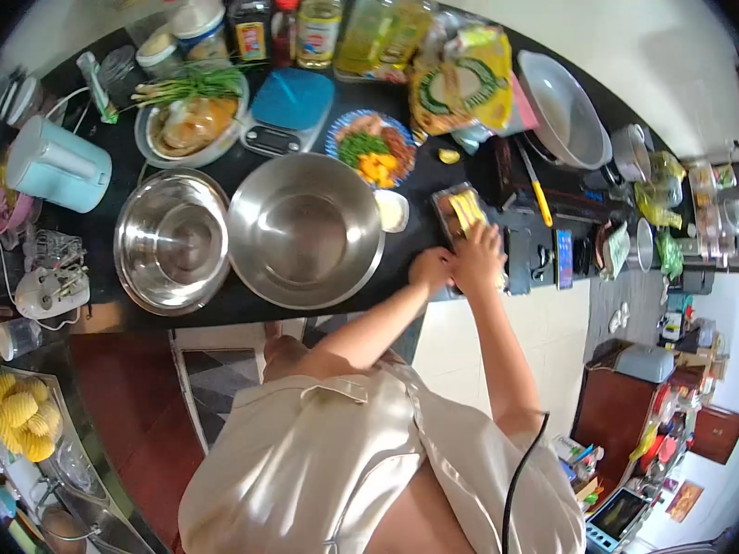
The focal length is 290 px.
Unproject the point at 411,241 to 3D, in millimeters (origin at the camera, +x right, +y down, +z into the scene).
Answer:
(81, -68, 541)

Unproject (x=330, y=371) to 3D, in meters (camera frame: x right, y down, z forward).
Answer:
(-0.049, 0.120, 0.345)

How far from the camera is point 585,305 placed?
1.786 metres

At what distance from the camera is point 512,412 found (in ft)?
1.143

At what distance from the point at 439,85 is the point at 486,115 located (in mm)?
108

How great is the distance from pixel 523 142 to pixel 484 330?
422mm

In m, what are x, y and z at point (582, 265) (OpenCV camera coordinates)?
(0.641, -0.040, 0.680)

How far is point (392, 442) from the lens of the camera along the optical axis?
0.217 meters

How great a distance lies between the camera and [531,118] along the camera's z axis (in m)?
0.382

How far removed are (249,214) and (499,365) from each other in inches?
17.86

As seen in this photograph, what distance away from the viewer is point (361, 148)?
498mm

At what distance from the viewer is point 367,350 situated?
0.428 metres

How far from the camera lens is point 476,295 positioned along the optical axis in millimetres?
427

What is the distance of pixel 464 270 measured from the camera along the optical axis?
1.511 feet

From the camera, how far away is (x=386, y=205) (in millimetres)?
519

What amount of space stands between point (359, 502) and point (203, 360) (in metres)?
1.331
